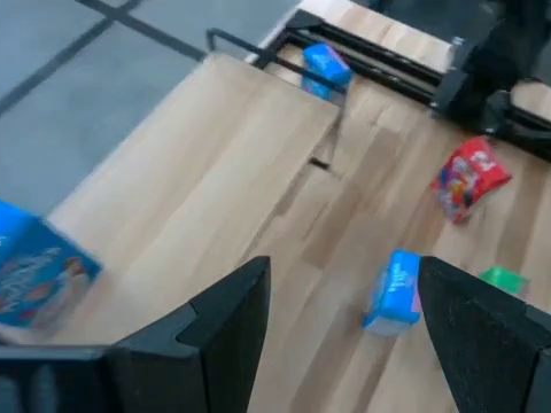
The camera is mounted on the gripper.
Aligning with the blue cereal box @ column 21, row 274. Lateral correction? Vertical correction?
227 millimetres left, 81 millimetres down
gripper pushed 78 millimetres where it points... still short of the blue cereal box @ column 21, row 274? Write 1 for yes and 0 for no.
1
